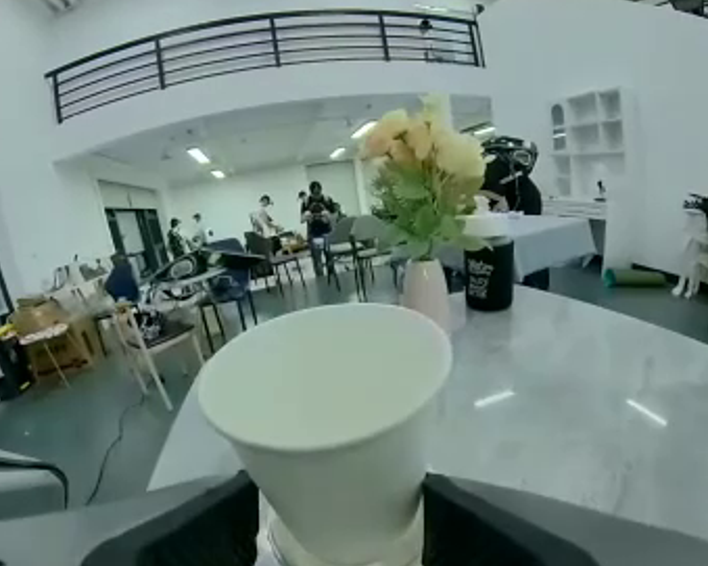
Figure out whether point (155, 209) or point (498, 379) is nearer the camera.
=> Point (498, 379)
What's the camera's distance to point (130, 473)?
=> 1.13 m
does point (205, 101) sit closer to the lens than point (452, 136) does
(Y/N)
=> N
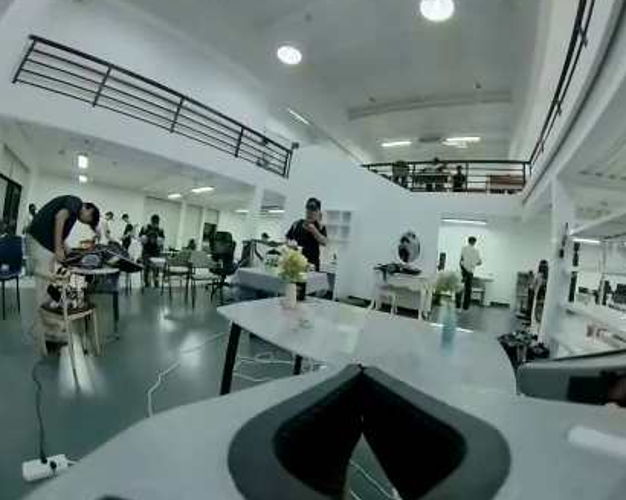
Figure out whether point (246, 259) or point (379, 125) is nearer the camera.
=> Point (246, 259)
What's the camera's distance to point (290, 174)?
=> 6.03 m
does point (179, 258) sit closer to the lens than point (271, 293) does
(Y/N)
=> N
